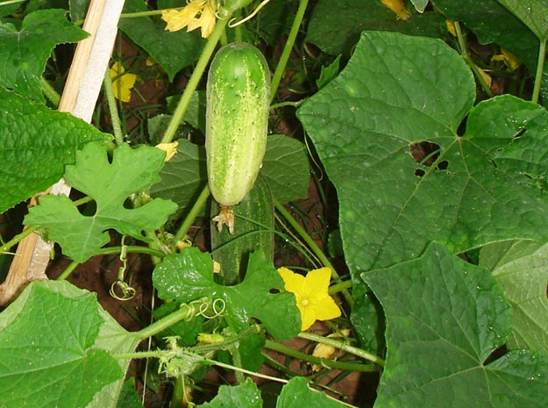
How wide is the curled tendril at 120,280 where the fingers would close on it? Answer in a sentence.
The estimated width of the curled tendril at 120,280 is 1.7cm.
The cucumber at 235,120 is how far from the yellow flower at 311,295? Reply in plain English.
Straight-line distance, the yellow flower at 311,295 to the cucumber at 235,120: 19.4cm.
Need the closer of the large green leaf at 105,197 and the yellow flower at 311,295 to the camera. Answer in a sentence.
In the depth comparison of the large green leaf at 105,197 and the yellow flower at 311,295, the closer one is the large green leaf.
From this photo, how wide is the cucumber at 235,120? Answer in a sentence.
The span of the cucumber at 235,120 from edge to edge is 4.5cm.
